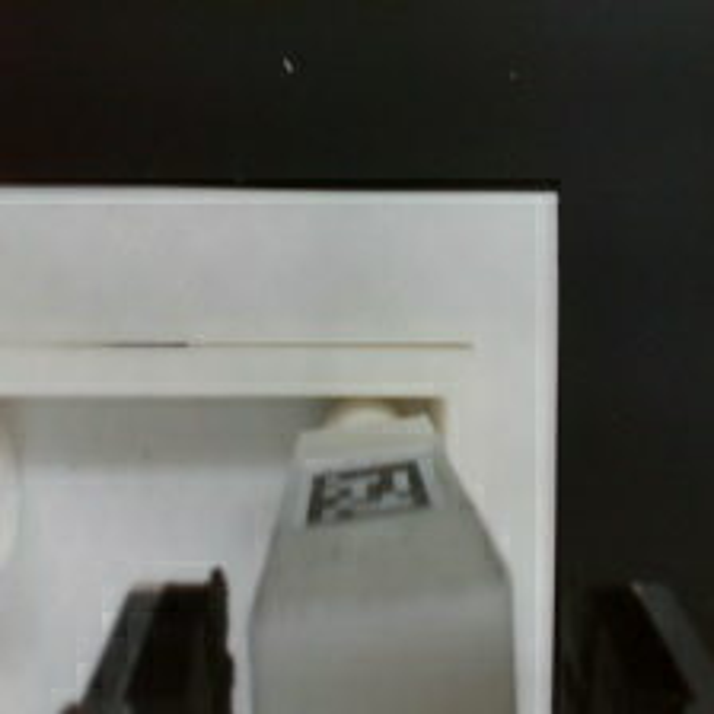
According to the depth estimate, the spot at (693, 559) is 0.153 meters from the camera.
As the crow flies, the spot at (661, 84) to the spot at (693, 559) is 0.080 meters.
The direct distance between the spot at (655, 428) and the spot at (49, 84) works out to 0.182 meters.
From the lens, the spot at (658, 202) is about 0.147 meters away.
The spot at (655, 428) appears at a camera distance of 0.150 meters.
